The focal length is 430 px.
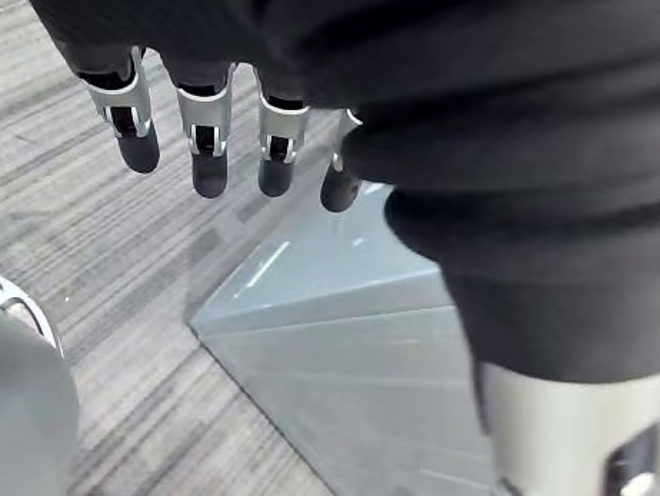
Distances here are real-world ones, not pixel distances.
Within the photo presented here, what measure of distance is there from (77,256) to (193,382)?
0.803ft

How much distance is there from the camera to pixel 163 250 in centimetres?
64.1

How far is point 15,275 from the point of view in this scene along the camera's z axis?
51.7 cm

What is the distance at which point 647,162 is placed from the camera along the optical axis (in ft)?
0.171

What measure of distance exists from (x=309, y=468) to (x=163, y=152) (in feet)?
1.875

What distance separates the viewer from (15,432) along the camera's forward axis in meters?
0.178

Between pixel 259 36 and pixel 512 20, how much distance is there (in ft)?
0.135

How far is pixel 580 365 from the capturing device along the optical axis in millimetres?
79

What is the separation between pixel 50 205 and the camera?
22.14 inches

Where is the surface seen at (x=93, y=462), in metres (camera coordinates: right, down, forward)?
(-0.309, 0.279, 0.523)

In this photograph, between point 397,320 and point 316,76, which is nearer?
point 316,76

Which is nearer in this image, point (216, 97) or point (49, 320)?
point (216, 97)

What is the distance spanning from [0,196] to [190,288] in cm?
27.5

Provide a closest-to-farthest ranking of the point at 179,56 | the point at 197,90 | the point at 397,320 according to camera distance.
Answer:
the point at 179,56, the point at 197,90, the point at 397,320

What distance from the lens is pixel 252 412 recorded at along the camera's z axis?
668 mm

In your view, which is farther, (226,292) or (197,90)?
(226,292)

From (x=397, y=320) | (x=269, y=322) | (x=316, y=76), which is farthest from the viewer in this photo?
(x=269, y=322)

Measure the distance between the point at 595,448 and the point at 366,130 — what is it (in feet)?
0.242

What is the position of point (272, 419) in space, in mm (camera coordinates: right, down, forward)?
(-96, 278, 676)

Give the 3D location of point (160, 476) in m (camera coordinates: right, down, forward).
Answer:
(-0.237, 0.318, 0.566)

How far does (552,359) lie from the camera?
82 millimetres

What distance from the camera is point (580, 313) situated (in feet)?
0.243

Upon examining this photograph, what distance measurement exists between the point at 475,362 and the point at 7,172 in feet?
2.134
